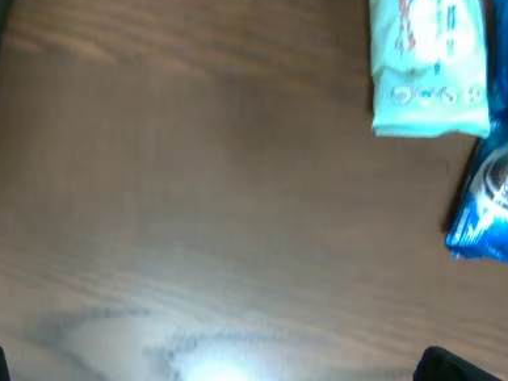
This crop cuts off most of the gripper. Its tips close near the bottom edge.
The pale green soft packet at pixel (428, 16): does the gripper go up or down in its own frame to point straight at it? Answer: Up.
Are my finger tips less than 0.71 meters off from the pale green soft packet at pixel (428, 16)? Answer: Yes.
